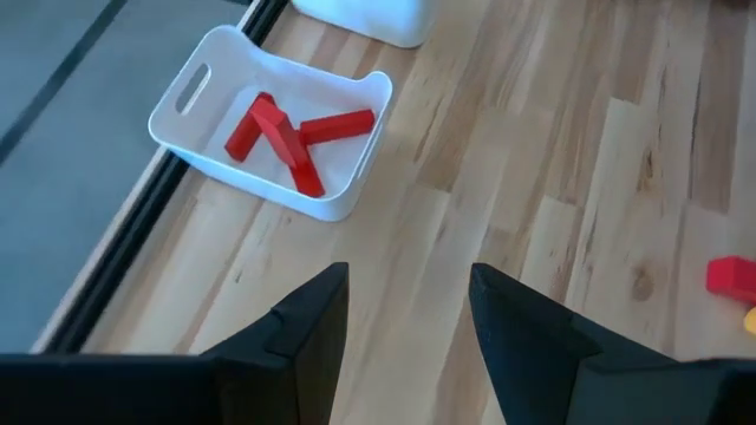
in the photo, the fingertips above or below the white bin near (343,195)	Below.
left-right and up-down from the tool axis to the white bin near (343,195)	Left: 42 mm and down: 37 mm.
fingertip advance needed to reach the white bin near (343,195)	207 mm.
